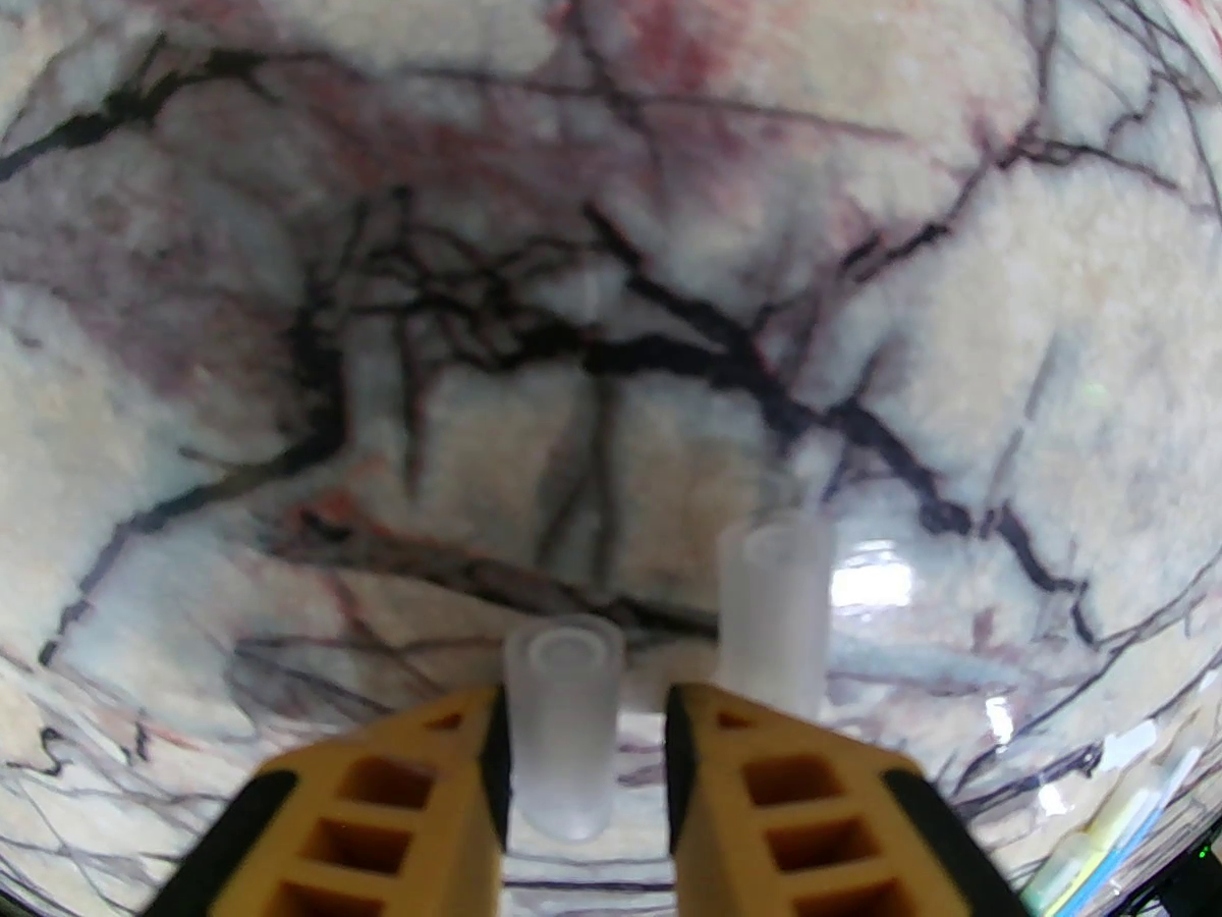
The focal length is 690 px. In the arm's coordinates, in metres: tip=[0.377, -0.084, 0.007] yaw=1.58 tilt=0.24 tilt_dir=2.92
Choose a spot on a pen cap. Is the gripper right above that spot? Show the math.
Pen cap: pixel (567, 661)
Spot straight below the gripper: (556, 688)
Gap right in the image ≈ 0.001 m
Gap up in the image ≈ 0.008 m
Image right, in the arm's axes = (cos(yaw), sin(yaw)) = (cos(1.58), sin(1.58)) = (-0.009, 1.000)
Image up, in the arm's axes = (-sin(yaw), cos(yaw)) = (-1.000, -0.009)
Move = gap right * image right + gap up * image up = 0.001 * (-0.009, 1.000) + 0.008 * (-1.000, -0.009) = (-0.008, 0.001) m
Goal = tip + move = (0.377, -0.084) + (-0.008, 0.001) = (0.369, -0.083) m
Distance to move = sqrt((-0.008)^2 + 0.001^2) = 0.008 m
Lined up (within 0.02 m)? 0.008 < 0.02, so yes
